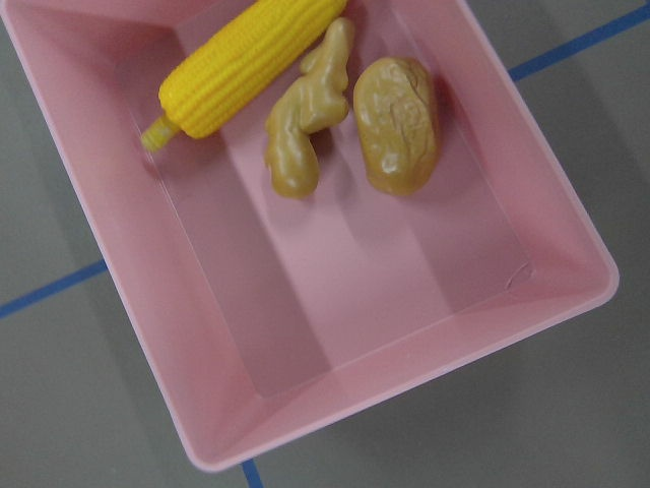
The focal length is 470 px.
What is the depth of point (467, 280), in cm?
33.5
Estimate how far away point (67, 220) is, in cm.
38.8
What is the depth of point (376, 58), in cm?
35.5
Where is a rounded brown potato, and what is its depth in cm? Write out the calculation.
Location: (396, 107)
Opposite edges: (391, 58), (403, 194)
Size in pixels = sqrt((403 - 391)^2 + (194 - 58)^2) = 137 px
True size ≈ 8.7 cm
Depth = focal length * true size / size in pixels = 470 * 8.7 / 137 = 29.8 cm
